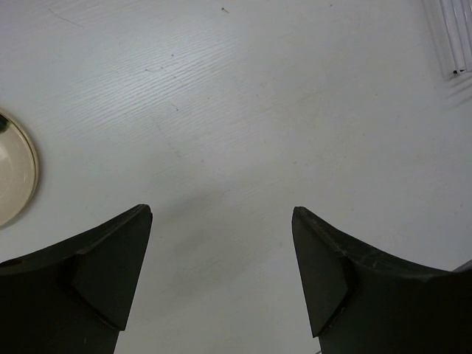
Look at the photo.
(1) What lateral offset separates the ringed white plate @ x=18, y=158 from the gripper's fingertips (mm)?
Solution: left: 246 millimeters
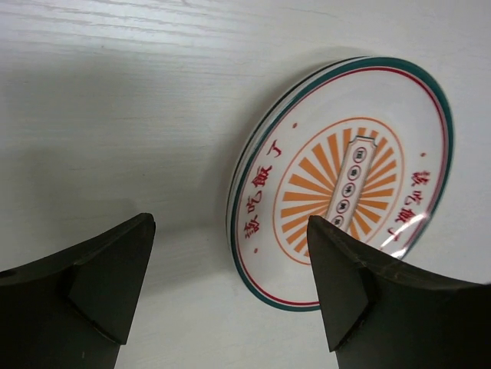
(2) What lateral offset separates the plate @ x=351, y=150 from the gripper's fingertips (mm)?
Solution: right: 79 millimeters
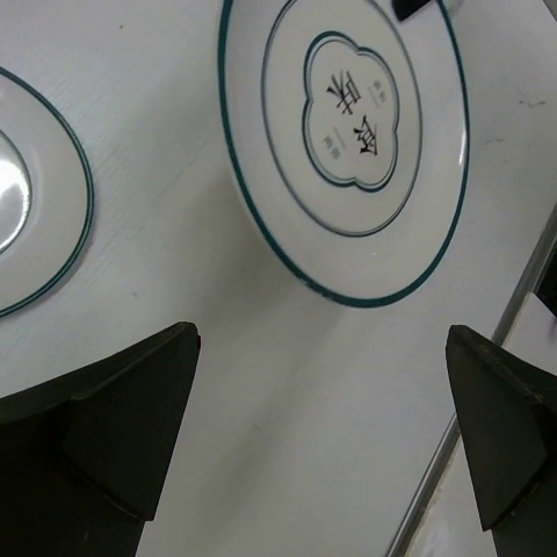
(3) What lateral offset separates the plate @ x=291, y=66 from the gripper's fingertips (mm)?
Solution: left: 15 millimeters
